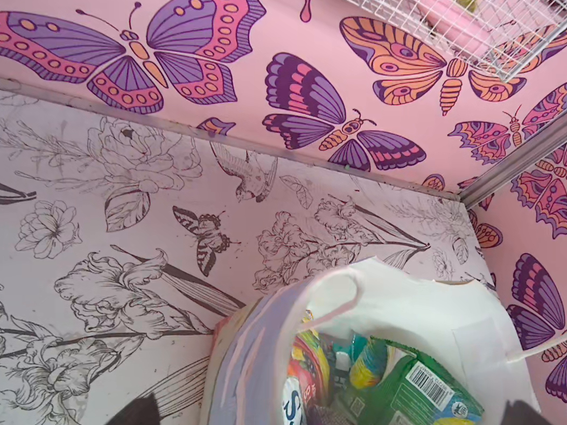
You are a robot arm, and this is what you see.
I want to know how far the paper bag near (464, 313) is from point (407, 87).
40.1 cm.

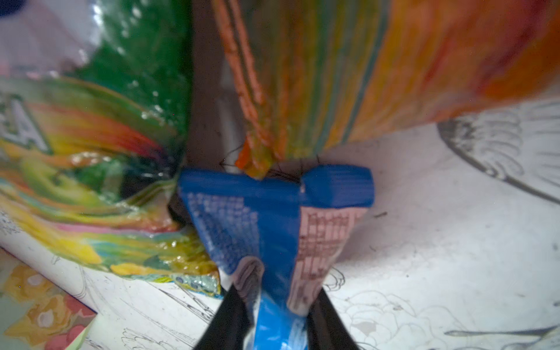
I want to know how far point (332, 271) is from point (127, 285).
17.2 cm.

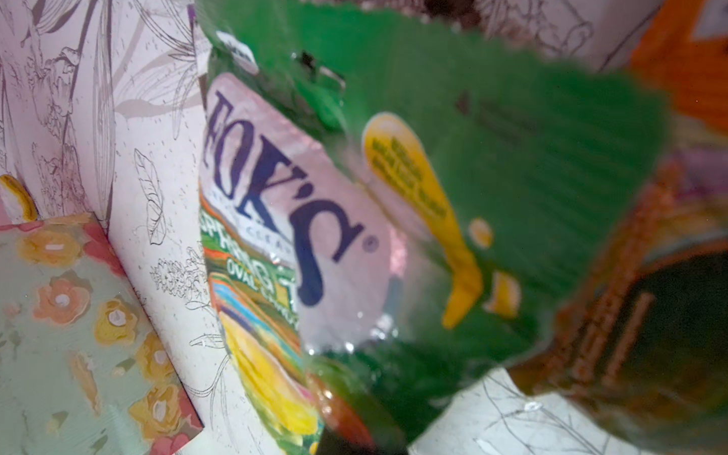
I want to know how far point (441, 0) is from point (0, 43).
50.3 cm.

